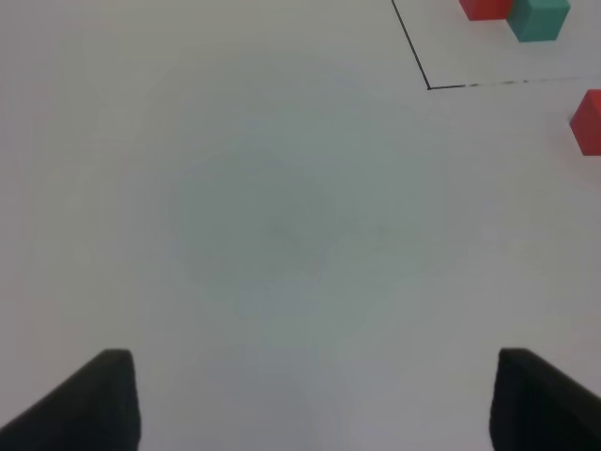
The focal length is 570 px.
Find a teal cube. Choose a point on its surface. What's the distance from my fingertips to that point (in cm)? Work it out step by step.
Where the fingertips would meet: at (321, 367), depth ≈ 12.4 cm
Teal cube: at (535, 19), depth ≈ 54.5 cm
Forward = object depth - fingertip depth = 54.5 - 12.4 = 42.1 cm
Right of the fingertips ≈ 21.5 cm
Down from the fingertips ≈ -22.9 cm
Total distance = √(forward² + right² + down²) = √(42.1² + 21.5² + (-22.9)²) = 52.5 cm
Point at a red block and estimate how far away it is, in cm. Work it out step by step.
Location: (585, 124)
Edge pixels: (585, 95), (585, 155)
Span in the image = 155 - 95 = 60 px
True span ≈ 4.9 cm
Depth = focal length × true span / span in the image = 570 × 4.9 / 60 = 46.5 cm
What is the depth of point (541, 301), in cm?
38.9
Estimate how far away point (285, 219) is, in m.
0.425
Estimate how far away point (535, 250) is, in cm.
41.5
